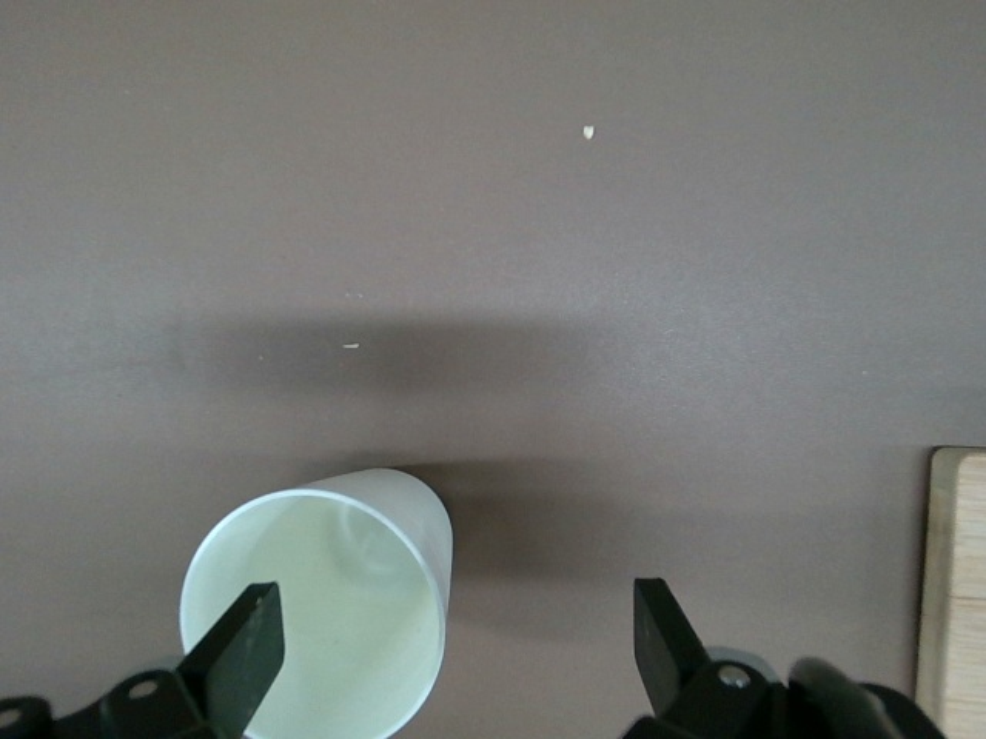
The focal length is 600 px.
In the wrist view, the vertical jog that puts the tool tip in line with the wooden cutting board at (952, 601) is 1.1 inches down.
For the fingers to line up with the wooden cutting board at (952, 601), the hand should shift 6.9 inches right.
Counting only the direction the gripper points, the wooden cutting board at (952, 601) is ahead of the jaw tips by 1.8 inches.
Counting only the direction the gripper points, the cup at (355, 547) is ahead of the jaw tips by 3.2 inches.
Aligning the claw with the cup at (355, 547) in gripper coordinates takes 1.9 inches left and 0.9 inches down.
